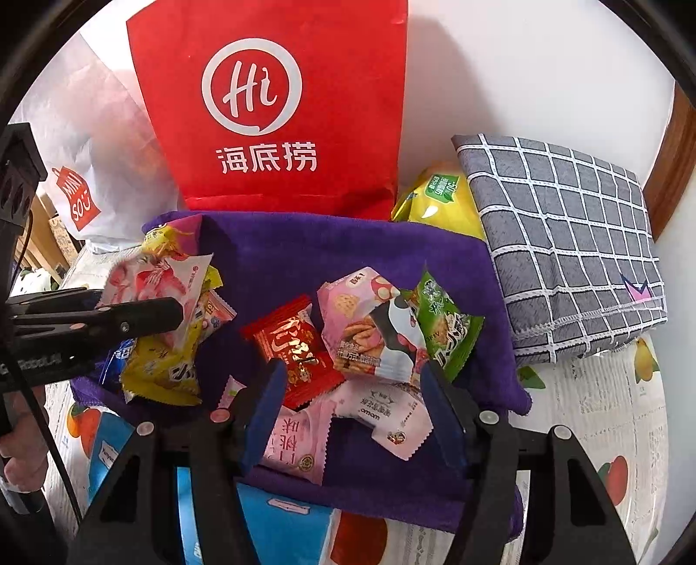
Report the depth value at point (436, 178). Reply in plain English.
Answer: Its depth is about 23.6cm.
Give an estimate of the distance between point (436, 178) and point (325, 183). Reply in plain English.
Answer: I get 11.0cm.
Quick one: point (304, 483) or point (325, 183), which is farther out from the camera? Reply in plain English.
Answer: Point (325, 183) is the farther one.
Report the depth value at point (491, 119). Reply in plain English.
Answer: About 23.9cm from the camera.
